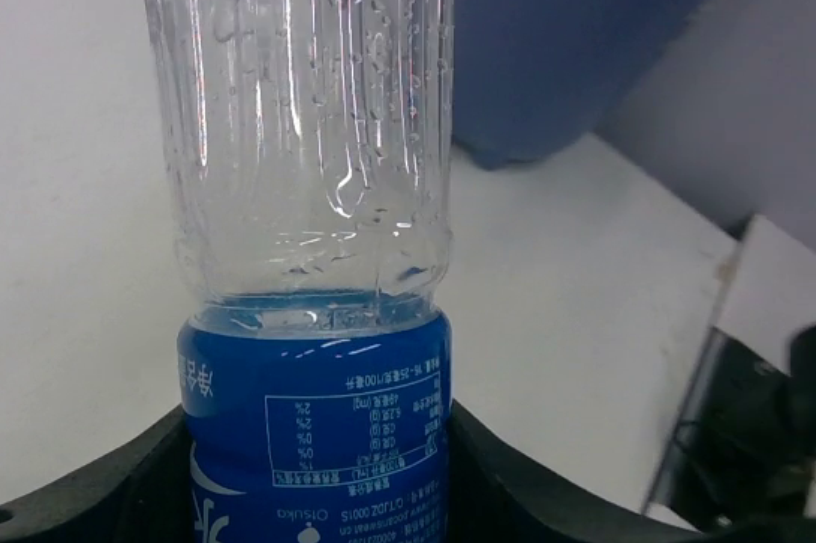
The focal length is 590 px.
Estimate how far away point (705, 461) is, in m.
0.466
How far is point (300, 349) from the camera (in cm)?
9.6
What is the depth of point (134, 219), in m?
0.427
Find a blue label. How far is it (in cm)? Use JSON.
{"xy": [319, 452], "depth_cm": 9.9}
